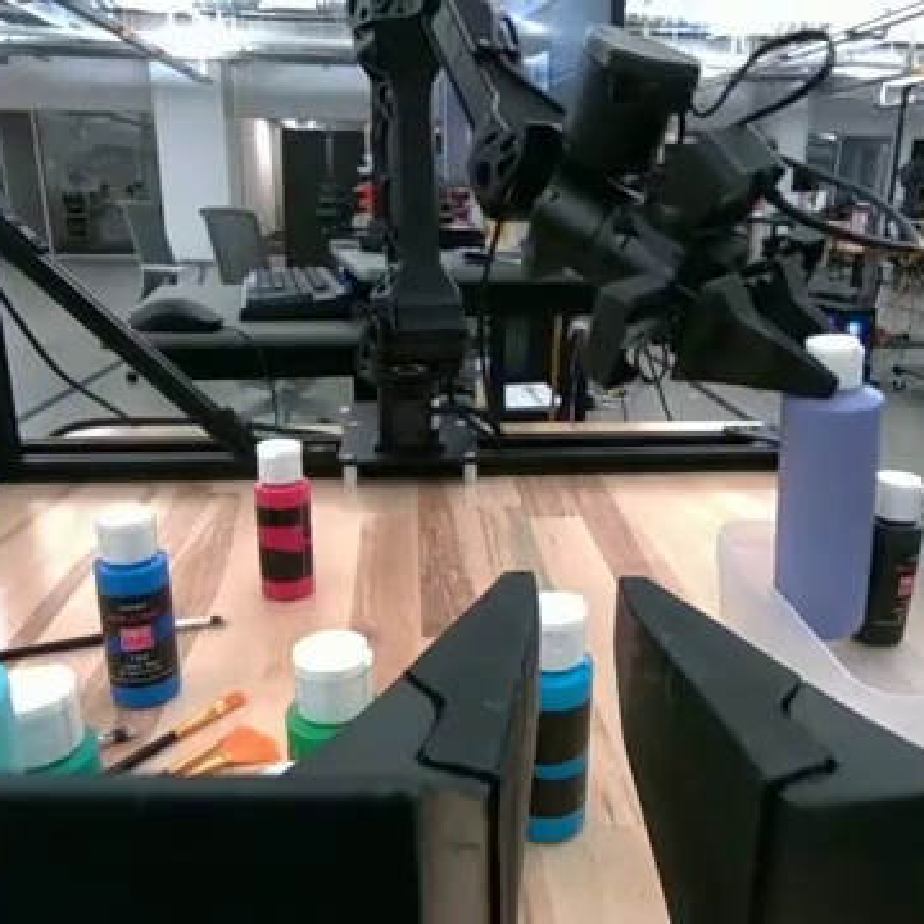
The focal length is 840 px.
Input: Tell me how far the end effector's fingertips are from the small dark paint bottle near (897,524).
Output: Around 42.0 centimeters
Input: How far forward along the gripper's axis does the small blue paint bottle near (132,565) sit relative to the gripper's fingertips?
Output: Around 26.4 centimeters
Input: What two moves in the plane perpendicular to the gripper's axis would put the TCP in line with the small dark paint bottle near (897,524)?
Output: Right 21.4 centimeters; down 14.0 centimeters
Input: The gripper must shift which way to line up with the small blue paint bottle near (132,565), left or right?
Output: Left
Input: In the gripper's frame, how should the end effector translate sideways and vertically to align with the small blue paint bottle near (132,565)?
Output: Left 18.9 centimeters; down 13.1 centimeters
